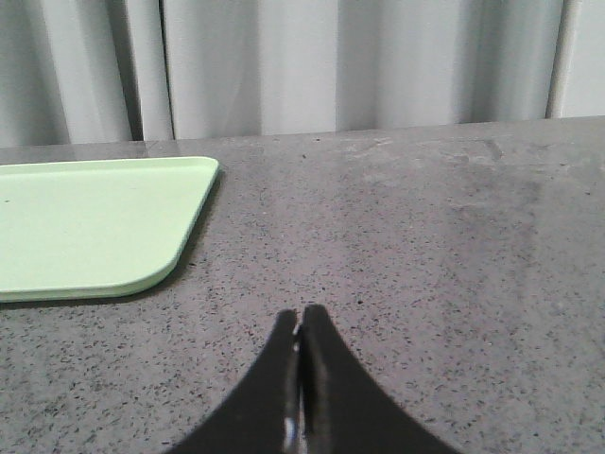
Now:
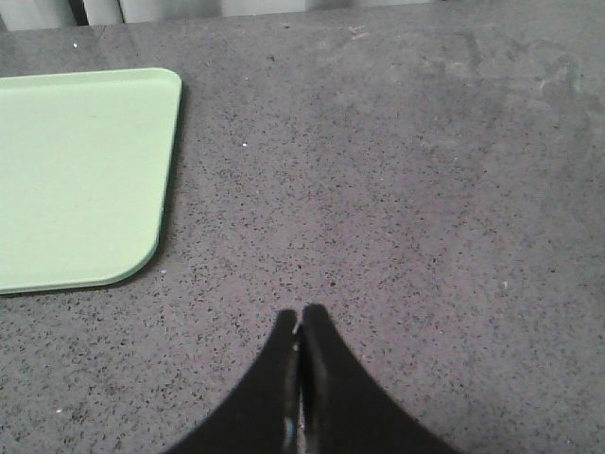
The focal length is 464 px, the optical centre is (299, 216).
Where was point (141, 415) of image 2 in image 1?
[126, 410]
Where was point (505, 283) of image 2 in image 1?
[559, 304]
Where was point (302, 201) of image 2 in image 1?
[328, 242]
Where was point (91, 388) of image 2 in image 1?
[74, 384]
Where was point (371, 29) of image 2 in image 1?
[395, 140]
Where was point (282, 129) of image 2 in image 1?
[310, 196]
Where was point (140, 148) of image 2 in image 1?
[172, 207]
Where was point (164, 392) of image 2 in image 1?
[157, 389]
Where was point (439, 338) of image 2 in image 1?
[488, 348]
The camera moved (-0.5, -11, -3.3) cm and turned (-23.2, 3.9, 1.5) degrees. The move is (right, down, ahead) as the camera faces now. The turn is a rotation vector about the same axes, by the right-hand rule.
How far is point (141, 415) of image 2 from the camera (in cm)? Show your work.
Same point in image 1: (126, 410)
Lens distortion: small
Corrected for the turn = (126, 410) rotated by (23.2, -3.9, -1.5) degrees = (107, 219)
Parallax in y = 219 - 415 = -196 px
Pixels from centre = 219 - 216 = 3 px
Depth = (focal length · move down - pixels from centre · move ahead) / parallax = (464 · (-11) - 3 · (-3.3)) / (-196) = (-5104 - (-9.9)) / (-196) = -5094.1 / (-196) = 26.0 cm
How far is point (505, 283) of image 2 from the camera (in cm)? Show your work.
Same point in image 1: (559, 304)
Lens distortion: small
Corrected for the turn = (559, 304) rotated by (23.2, -3.9, -1.5) degrees = (521, 107)
Parallax in y = 107 - 283 = -176 px
Pixels from centre = 107 - 216 = -109 px
Depth = (focal length · move down - pixels from centre · move ahead) / parallax = (464 · (-11) - (-109) · (-3.3)) / (-176) = (-5104 - 359.7) / (-176) = -5463.7 / (-176) = 31.0 cm
